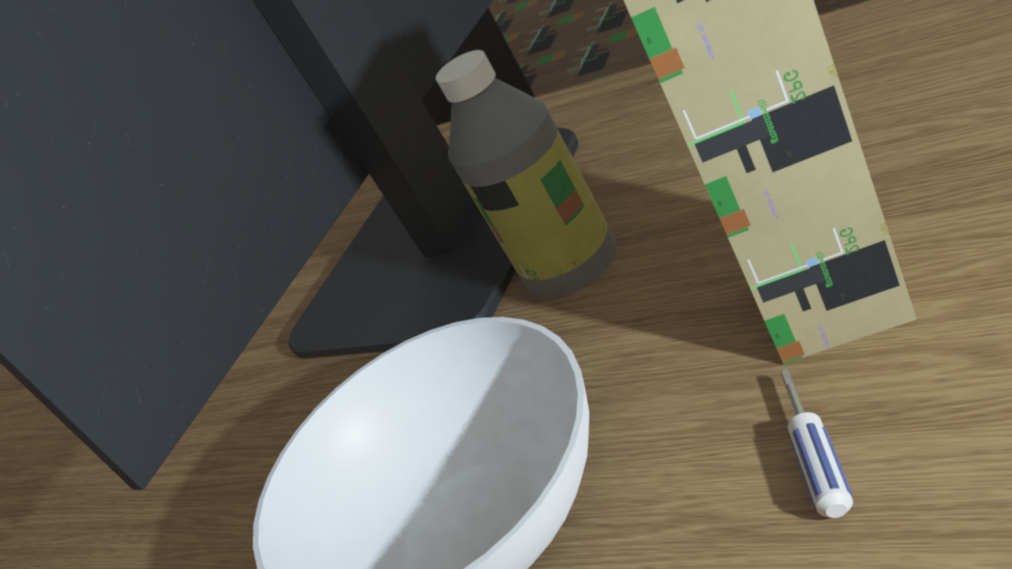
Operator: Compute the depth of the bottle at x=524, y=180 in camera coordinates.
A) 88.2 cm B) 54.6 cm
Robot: B
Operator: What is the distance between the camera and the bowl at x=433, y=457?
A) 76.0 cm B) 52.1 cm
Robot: B
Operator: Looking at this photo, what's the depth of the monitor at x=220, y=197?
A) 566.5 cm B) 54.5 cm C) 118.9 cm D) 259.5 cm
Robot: B
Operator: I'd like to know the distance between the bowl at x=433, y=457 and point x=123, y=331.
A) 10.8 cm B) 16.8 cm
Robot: B
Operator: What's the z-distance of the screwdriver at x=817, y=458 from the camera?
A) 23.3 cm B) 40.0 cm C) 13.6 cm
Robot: B
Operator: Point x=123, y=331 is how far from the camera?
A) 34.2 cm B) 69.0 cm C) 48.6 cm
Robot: C
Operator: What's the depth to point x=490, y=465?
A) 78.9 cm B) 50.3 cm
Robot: B
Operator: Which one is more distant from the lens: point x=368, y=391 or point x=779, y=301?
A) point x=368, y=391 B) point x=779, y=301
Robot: A
